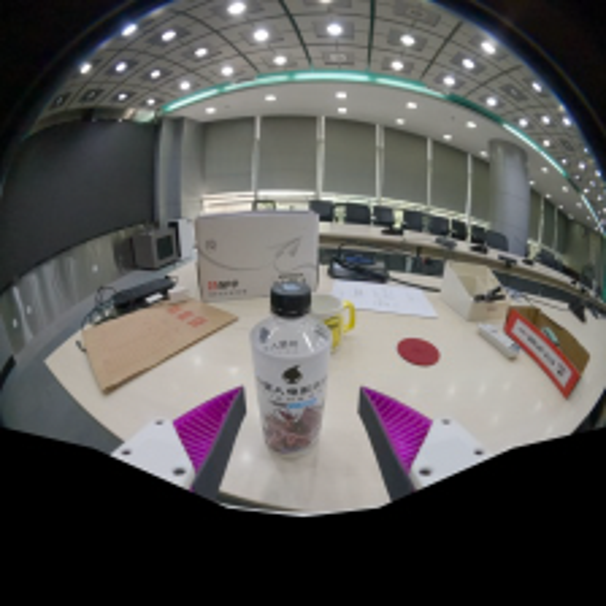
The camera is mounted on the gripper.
Question: From the camera's point of view, which is nearer: the small bottle or the small carton near (461, 282)?
Answer: The small bottle

Question: From the camera's point of view, which is nearer: the red round coaster or the cardboard box near (242, 255)?
Answer: The red round coaster

Question: how long the cardboard box near (242, 255) in real life
Give it in cm.
Answer: 31 centimetres

Question: I'd like the distance from the camera to the yellowish cup. Give it in cm.
Answer: 39 centimetres

Question: dist the red round coaster near (420, 353) to the small carton near (461, 282) in cm?
Answer: 30 centimetres

Question: 4 centimetres of clearance, enough for the small bottle? Reply YES or NO.
Answer: NO

